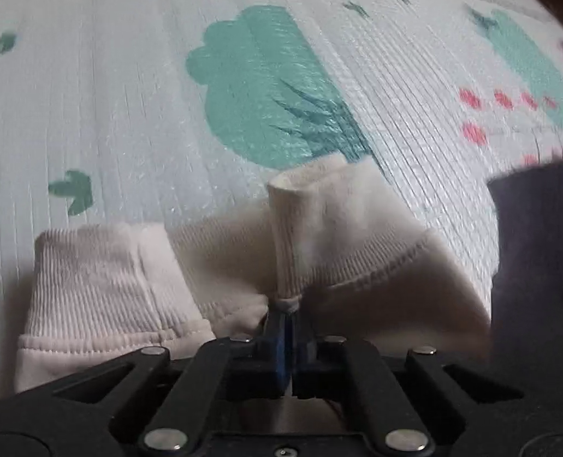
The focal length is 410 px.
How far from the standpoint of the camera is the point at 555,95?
39.6 centimetres

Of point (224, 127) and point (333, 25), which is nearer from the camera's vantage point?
point (224, 127)

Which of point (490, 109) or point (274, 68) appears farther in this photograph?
point (490, 109)

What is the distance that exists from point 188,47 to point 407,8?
26.3 cm

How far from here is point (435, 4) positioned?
409 mm

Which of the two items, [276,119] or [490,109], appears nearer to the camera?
[276,119]

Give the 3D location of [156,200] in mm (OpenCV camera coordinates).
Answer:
(-62, -14, 193)

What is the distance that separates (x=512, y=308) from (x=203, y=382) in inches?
4.50

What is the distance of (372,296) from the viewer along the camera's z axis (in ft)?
0.483

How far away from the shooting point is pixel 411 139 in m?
0.265

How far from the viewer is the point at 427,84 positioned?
0.307 meters

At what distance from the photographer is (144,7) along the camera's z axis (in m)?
0.265

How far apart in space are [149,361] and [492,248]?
0.228 m

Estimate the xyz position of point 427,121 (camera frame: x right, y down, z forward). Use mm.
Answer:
(109, -80, 281)

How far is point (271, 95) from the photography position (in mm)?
248

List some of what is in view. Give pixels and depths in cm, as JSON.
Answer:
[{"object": "play mat", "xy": [93, 92], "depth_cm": 21.4}, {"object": "cream ribbed sock", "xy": [104, 278], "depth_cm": 12.9}, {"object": "grey sock", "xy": [552, 246], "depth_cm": 11.6}]

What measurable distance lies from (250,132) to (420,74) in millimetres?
178

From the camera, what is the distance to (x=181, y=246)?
0.176 meters
